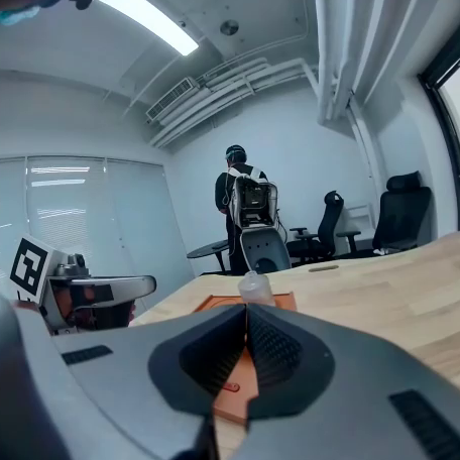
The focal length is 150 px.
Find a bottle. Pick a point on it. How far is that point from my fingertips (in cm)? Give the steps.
Where the fingertips would meet: at (235, 299), depth ≈ 10.7 cm
Bottle: at (255, 289), depth ≈ 29.3 cm
Forward = object depth − fingertip depth = 29.3 − 10.7 = 18.6 cm
Right of the fingertips ≈ 2.8 cm
Down from the fingertips ≈ 6.9 cm
Straight-line distance = √(forward² + right² + down²) = √(18.6² + 2.8² + 6.9²) = 20.0 cm
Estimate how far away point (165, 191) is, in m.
2.56
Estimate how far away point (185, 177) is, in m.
2.66
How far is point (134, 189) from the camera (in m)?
2.03
